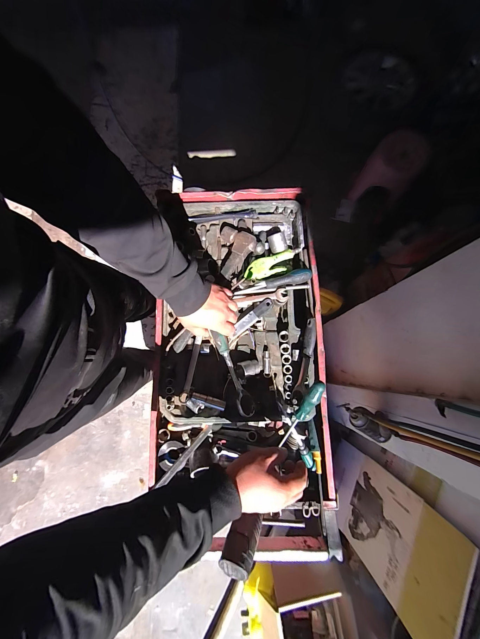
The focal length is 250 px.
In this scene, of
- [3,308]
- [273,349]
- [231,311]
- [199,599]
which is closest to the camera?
[3,308]

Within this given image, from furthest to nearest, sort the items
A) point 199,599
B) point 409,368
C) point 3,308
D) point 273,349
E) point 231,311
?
point 199,599 → point 409,368 → point 273,349 → point 231,311 → point 3,308

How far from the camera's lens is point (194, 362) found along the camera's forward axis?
0.57 meters

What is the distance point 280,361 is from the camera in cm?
56.9

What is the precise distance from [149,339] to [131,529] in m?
1.14

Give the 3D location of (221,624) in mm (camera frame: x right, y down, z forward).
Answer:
(-83, 1345, 1086)

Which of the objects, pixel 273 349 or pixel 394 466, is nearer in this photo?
pixel 273 349

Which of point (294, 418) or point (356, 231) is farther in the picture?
point (356, 231)

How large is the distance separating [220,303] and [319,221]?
4.247 ft

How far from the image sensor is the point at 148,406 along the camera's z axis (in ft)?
4.27

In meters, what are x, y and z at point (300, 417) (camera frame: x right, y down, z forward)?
(0.123, 0.200, 0.502)

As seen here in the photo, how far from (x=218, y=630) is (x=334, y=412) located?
106.4cm

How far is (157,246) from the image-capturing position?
366 mm

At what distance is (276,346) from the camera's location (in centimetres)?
57.5

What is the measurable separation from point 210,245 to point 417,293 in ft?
1.78

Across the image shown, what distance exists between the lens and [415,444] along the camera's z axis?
637 mm

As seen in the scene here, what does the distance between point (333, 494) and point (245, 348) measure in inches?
13.41

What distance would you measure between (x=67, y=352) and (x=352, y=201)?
166.6 cm

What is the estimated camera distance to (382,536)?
2.847ft

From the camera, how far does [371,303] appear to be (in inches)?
32.88

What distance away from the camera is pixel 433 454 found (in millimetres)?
588

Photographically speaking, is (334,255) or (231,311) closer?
(231,311)

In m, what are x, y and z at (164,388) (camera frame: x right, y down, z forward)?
(-0.169, 0.157, 0.557)
